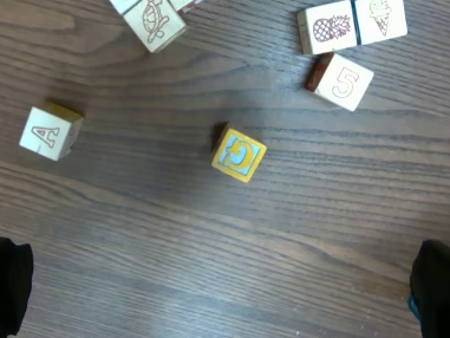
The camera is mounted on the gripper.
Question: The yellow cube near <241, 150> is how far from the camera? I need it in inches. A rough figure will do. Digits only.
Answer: 10

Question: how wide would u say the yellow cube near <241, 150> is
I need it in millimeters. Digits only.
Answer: 31

